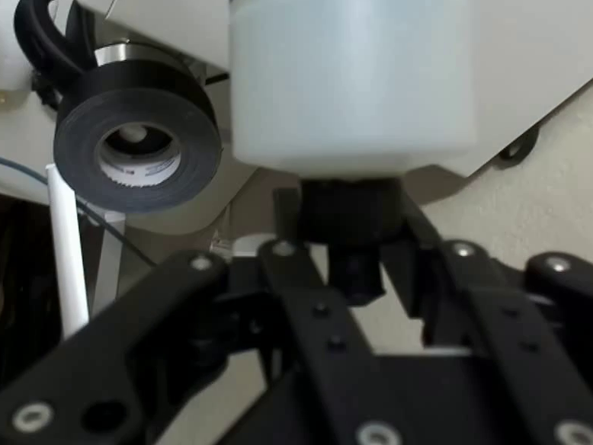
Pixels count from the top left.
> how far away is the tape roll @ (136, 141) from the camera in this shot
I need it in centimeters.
54.0
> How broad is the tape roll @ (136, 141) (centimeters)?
14.5
